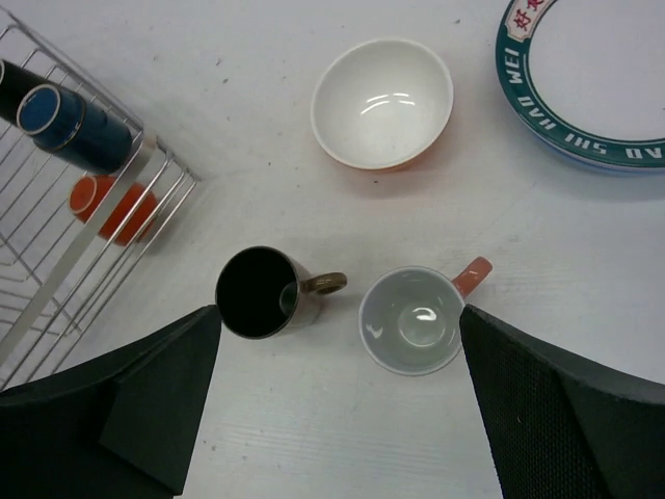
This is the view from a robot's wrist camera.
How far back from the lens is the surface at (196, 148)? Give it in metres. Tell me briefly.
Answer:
About 0.437 meters.
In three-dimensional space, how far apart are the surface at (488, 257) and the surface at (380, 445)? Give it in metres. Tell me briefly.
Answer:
Straight line: 0.176 meters.
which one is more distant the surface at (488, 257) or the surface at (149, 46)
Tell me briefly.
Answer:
The surface at (149, 46) lies farther out.
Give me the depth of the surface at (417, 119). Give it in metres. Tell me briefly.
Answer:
Close to 0.358 meters.
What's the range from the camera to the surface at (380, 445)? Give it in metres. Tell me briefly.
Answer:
Around 0.329 meters.
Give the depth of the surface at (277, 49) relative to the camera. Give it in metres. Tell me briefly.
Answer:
Roughly 0.433 meters.
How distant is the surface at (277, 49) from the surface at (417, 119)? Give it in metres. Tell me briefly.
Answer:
Somewhere around 0.183 meters.
